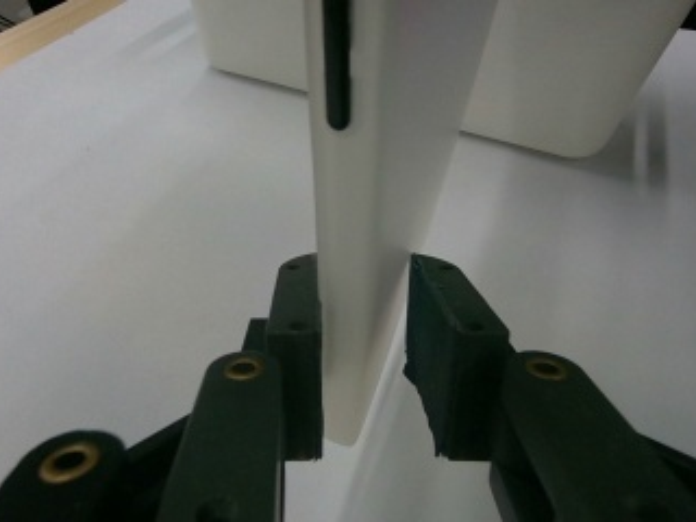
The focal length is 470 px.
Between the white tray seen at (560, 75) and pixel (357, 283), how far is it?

Approximately 20.4 centimetres

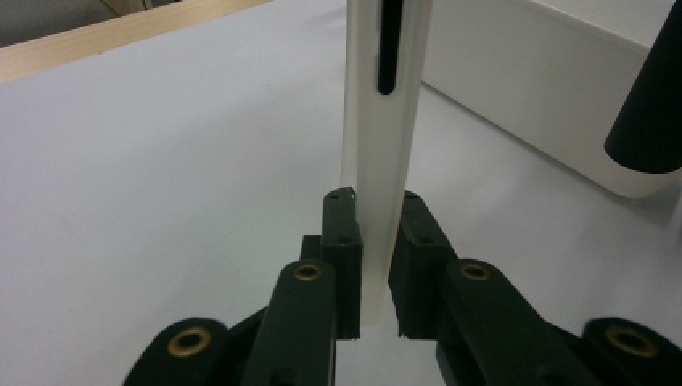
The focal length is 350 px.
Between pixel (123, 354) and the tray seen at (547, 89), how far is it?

Approximately 28.9 centimetres

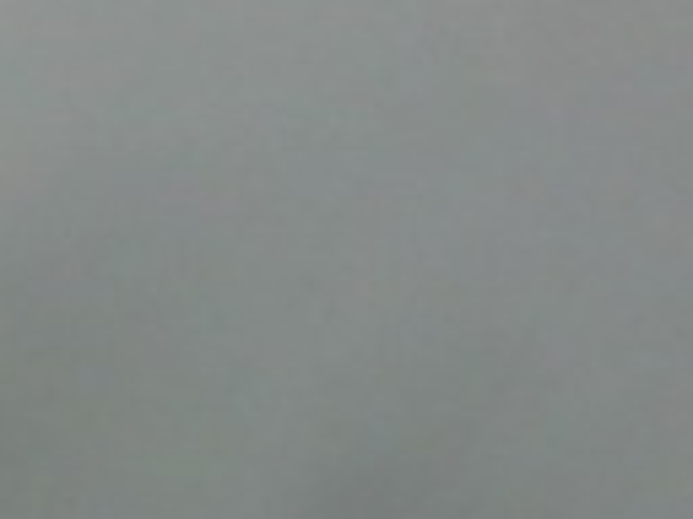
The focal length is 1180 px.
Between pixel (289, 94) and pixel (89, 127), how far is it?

Approximately 4.4 centimetres

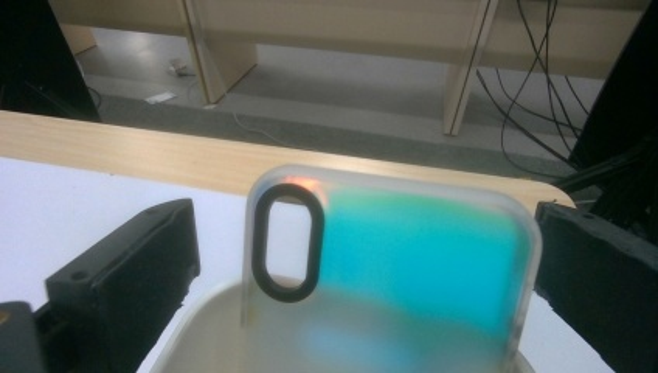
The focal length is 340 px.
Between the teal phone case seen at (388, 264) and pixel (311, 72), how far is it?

Approximately 210.3 centimetres

